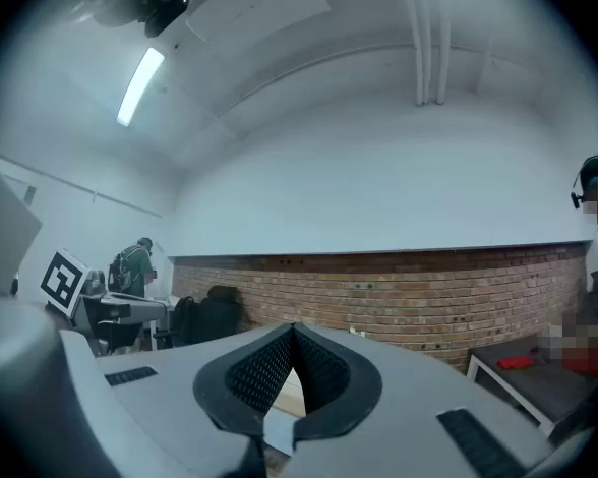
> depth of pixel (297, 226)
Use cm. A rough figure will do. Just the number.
119
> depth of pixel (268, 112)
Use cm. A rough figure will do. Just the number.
160
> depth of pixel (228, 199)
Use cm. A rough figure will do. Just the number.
168
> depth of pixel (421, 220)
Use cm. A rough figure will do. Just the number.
82
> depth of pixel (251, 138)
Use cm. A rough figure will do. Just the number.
182
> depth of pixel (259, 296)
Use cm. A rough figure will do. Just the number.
135
